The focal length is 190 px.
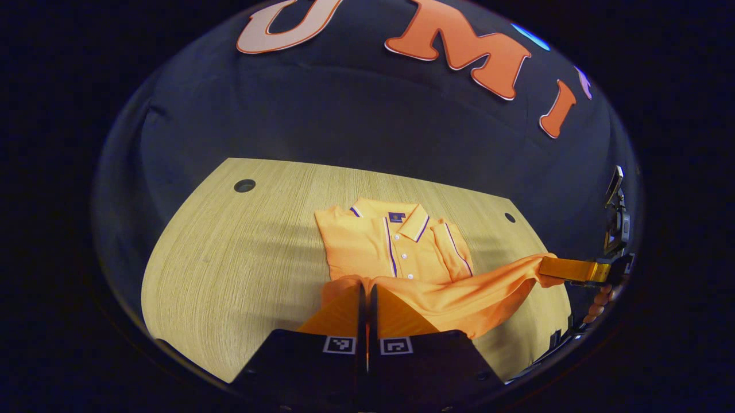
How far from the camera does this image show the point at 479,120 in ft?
1.290

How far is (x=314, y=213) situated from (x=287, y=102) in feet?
1.096

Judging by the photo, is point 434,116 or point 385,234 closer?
point 385,234

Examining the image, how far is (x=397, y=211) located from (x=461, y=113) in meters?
0.358

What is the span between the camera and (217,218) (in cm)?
28.8

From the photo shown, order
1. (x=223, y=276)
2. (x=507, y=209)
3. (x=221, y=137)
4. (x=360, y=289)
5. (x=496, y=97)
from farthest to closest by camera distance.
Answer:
(x=507, y=209), (x=221, y=137), (x=496, y=97), (x=223, y=276), (x=360, y=289)

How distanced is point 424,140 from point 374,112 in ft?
0.547

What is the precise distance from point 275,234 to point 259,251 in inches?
1.94

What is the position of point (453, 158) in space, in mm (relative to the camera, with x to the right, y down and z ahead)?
(273, -185, 510)

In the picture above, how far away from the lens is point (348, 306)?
0.346 feet

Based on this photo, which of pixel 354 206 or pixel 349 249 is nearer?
pixel 349 249

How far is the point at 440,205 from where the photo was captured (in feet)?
1.615

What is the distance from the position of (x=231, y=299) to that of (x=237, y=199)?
0.836 ft

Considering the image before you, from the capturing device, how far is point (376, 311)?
10.1 cm

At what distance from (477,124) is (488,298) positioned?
0.496m

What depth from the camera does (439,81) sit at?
1.043 ft

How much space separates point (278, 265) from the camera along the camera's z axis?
25.5 cm

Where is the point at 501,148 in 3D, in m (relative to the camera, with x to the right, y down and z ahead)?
(0.447, -0.235, 0.458)

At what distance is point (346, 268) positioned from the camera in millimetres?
270

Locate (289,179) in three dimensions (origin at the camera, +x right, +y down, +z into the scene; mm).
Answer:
(-202, -92, 442)

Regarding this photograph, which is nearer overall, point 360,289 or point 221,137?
point 360,289

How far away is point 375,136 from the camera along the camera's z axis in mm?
454

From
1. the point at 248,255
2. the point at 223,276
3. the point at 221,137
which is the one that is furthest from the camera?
the point at 221,137
